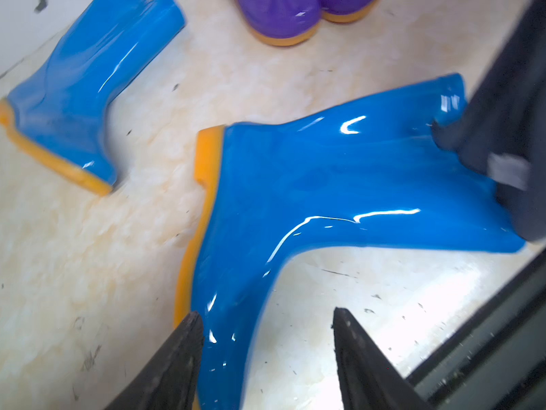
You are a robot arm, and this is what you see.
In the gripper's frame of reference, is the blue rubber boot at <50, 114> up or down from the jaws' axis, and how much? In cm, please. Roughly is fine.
Move the gripper 5 centimetres up.

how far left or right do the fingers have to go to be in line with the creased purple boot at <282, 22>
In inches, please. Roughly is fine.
It's 1 inch right.

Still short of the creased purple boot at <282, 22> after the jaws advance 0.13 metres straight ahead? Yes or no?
yes

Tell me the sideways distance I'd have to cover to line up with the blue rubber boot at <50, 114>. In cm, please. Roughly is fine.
It's 26 centimetres left.

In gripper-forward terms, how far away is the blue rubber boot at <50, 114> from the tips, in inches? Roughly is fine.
9 inches ahead.

